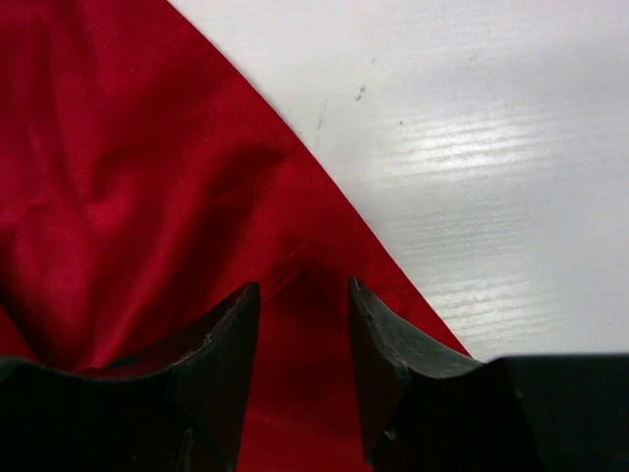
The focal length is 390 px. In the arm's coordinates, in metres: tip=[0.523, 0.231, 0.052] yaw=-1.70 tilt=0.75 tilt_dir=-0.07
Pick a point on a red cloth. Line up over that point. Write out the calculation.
Red cloth: at (158, 189)
Where the gripper would land: (306, 278)
Error right in the image ≈ -0.060 m
Error up in the image ≈ 0.039 m
Image right, in the arm's axes = (cos(yaw), sin(yaw)) = (cos(-1.70), sin(-1.70)) = (-0.129, -0.992)
Image up, in the arm's axes = (-sin(yaw), cos(yaw)) = (0.992, -0.129)
Move = error right * image right + error up * image up = -0.060 * (-0.129, -0.992) + 0.039 * (0.992, -0.129) = (0.046, 0.054) m
Target = tip + move = (0.523, 0.231) + (0.046, 0.054) = (0.569, 0.285) m
Length of the move = sqrt(0.046^2 + 0.054^2) = 0.071 m
Already lined up (within 0.02 m)? 0.071 >= 0.02, so no
